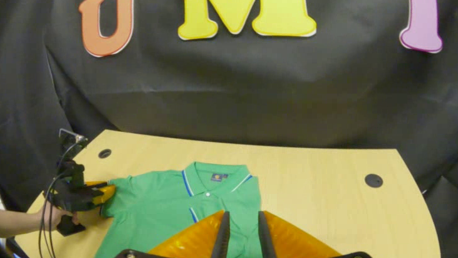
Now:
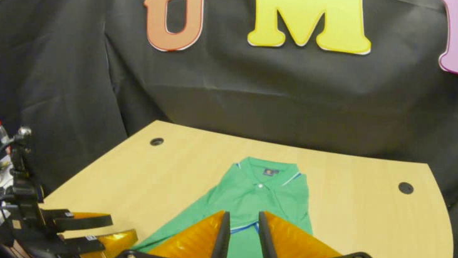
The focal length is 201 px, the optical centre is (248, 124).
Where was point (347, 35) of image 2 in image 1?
[287, 16]
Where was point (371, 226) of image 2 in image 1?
[336, 229]
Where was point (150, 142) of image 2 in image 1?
[99, 155]
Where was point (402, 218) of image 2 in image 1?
[372, 215]
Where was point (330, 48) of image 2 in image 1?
[269, 33]
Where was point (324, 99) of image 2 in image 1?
[268, 91]
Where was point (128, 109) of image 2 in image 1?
[79, 122]
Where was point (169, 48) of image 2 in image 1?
[104, 53]
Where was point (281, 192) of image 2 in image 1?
[229, 199]
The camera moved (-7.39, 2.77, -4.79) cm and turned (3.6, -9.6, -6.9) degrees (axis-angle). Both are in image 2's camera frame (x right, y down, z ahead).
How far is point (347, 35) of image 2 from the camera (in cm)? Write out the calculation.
Match in image 1: (287, 16)
Lens distortion: too large to triangulate
Estimated depth ≈ 45.3 cm
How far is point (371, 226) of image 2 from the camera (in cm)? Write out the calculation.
Match in image 1: (336, 229)
Lens distortion: too large to triangulate
Estimated depth ≈ 33.0 cm
